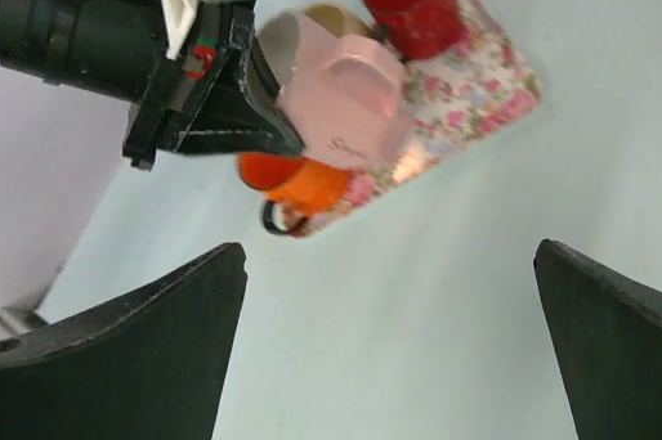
Is the pink mug near (340, 95) positioned nearer to the camera than the orange mug near (305, 185), or farther away from it? Answer with closer or farther. Return JSON.
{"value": "closer"}
Which sideways direction is away from the pink mug near (340, 95) for the gripper, left or right? Return JSON.
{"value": "right"}
Left or right: which lateral move takes the gripper toward the orange mug near (305, 185)? Return JSON.
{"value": "left"}
In the picture, does the path from the pink mug near (340, 95) to the orange mug near (305, 185) go down or up? Return JSON.
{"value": "down"}
